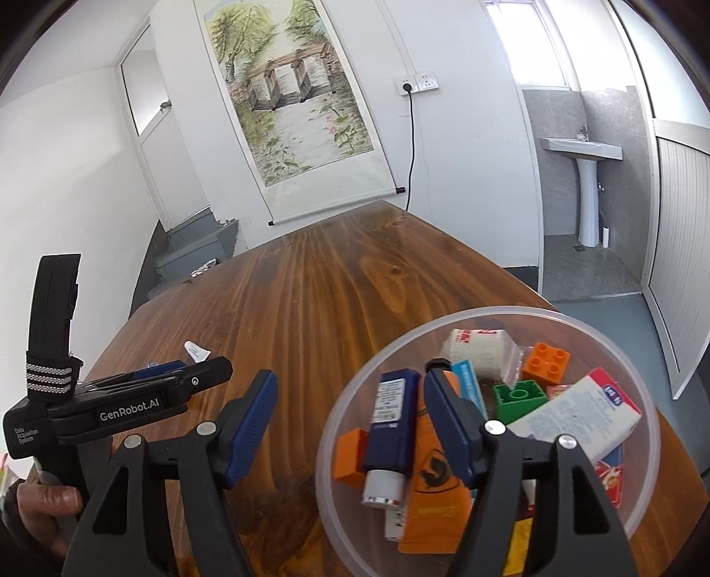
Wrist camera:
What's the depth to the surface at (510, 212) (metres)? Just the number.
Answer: 1.03
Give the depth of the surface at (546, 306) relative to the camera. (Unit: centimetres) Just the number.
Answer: 23
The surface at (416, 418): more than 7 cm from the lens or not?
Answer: yes
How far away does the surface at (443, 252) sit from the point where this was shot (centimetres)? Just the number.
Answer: 39
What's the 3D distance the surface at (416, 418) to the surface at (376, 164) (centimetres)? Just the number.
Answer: 121
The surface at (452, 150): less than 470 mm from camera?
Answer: no
